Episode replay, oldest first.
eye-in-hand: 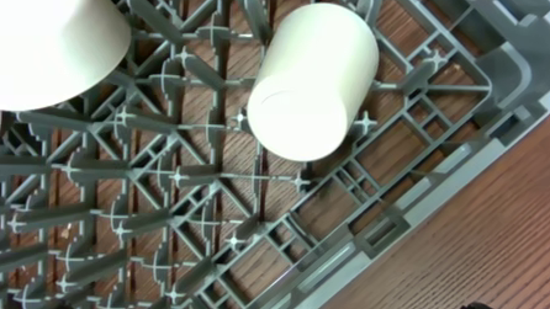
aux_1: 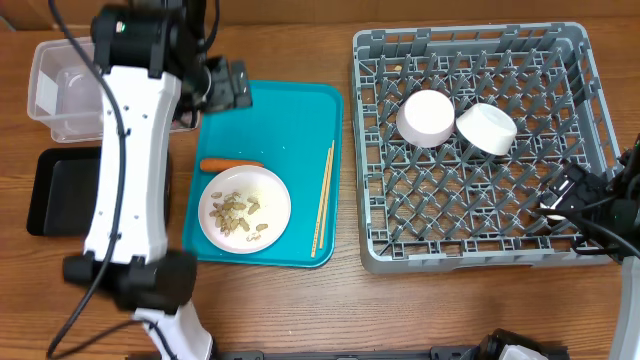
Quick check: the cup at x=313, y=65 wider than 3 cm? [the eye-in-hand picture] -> yes
